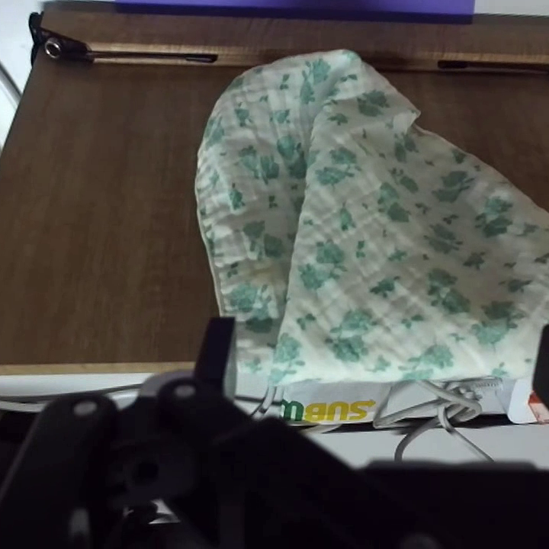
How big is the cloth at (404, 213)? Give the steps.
Actual size ≈ 17.9 cm
Edges: (200, 221), (542, 209)
Size in the image = √((542 - 200)² + (221 - 209)²) = 342 px
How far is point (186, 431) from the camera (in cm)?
10.4
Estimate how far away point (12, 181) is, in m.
0.306
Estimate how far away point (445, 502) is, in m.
0.087
